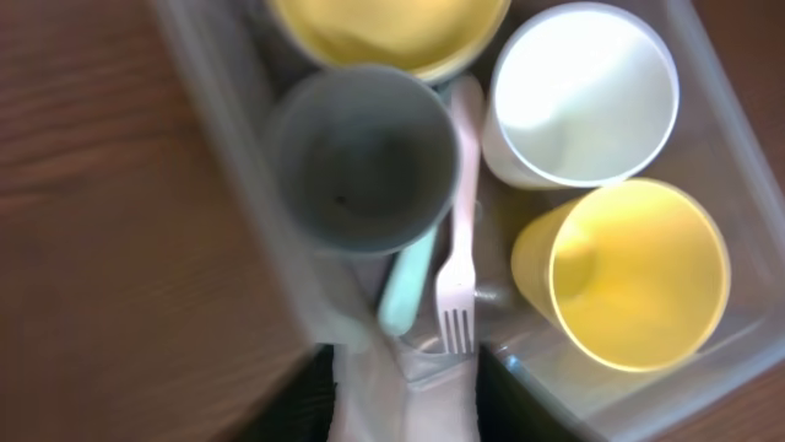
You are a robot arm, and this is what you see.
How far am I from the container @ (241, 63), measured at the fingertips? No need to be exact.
225 mm
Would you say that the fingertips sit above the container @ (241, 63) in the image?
no
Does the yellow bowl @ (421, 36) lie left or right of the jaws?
right
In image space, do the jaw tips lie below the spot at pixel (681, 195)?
yes
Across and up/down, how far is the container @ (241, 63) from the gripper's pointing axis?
97 mm left / 52 mm up
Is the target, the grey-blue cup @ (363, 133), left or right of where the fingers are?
left
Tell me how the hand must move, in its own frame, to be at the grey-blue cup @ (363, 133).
15 mm left / 26 mm up / 120 mm forward
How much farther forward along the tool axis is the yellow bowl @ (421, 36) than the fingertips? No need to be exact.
156 mm
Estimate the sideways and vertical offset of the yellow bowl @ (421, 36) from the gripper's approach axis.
14 mm right / 68 mm up
